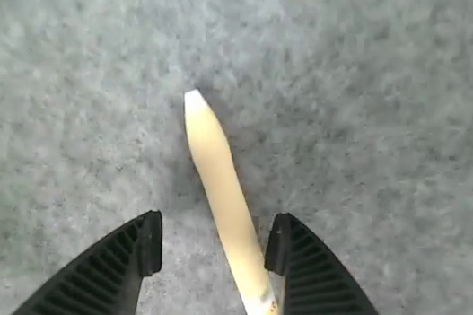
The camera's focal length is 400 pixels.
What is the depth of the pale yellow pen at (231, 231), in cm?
13.3
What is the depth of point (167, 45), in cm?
11.6
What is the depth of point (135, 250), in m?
0.111
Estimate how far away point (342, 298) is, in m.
0.092
